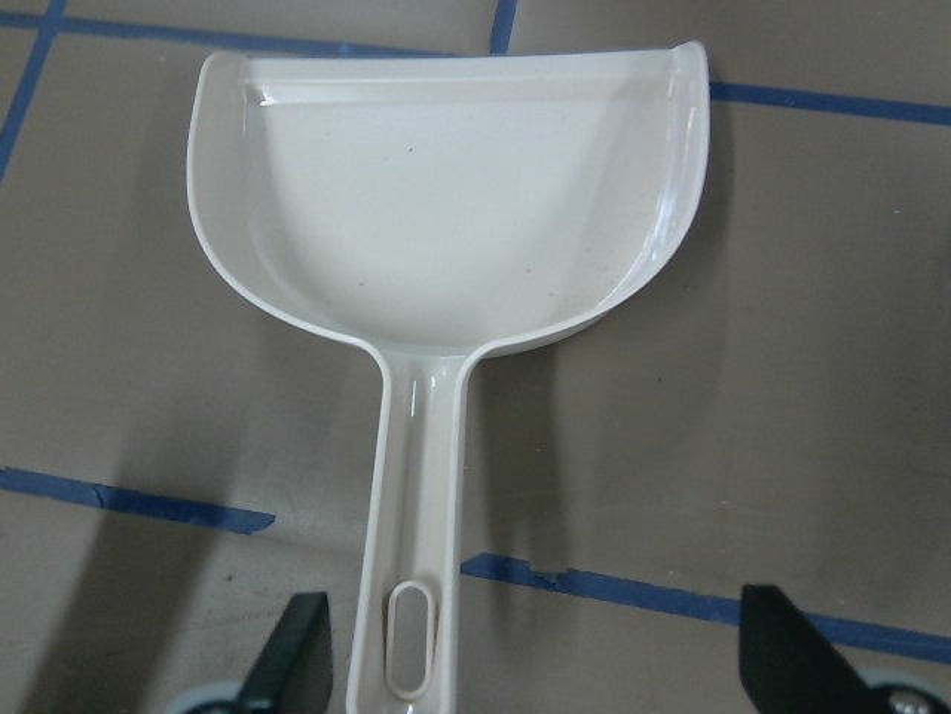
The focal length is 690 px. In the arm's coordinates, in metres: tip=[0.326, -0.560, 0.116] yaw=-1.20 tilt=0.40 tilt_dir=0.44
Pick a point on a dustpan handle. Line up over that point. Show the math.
Dustpan handle: at (407, 624)
Going straight down, the gripper lands at: (521, 585)
Gap right in the image ≈ -0.037 m
Gap up in the image ≈ -0.008 m
Image right, in the arm's axes = (cos(yaw), sin(yaw)) = (cos(-1.20), sin(-1.20)) = (0.362, -0.932)
Image up, in the arm's axes = (-sin(yaw), cos(yaw)) = (0.932, 0.362)
Move = gap right * image right + gap up * image up = -0.037 * (0.362, -0.932) + (-0.008) * (0.932, 0.362) = (-0.021, 0.032) m
Goal = tip + move = (0.326, -0.560) + (-0.021, 0.032) = (0.305, -0.528) m
Length of the move = sqrt((-0.021)^2 + 0.032^2) = 0.038 m
Lined up to begin with (within 0.02 m)? 0.038 >= 0.02, so no
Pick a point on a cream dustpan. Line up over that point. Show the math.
Cream dustpan: at (440, 214)
Going straight down, the gripper lands at: (521, 585)
Gap right in the image ≈ -0.031 m
Gap up in the image ≈ 0.165 m
Image right, in the arm's axes = (cos(yaw), sin(yaw)) = (cos(-1.20), sin(-1.20)) = (0.362, -0.932)
Image up, in the arm's axes = (-sin(yaw), cos(yaw)) = (0.932, 0.362)
Move = gap right * image right + gap up * image up = -0.031 * (0.362, -0.932) + 0.165 * (0.932, 0.362) = (0.143, 0.089) m
Goal = tip + move = (0.326, -0.560) + (0.143, 0.089) = (0.469, -0.471) m
Length of the move = sqrt(0.143^2 + 0.089^2) = 0.168 m
Lined up to begin with (within 0.02 m)? 0.168 >= 0.02, so no
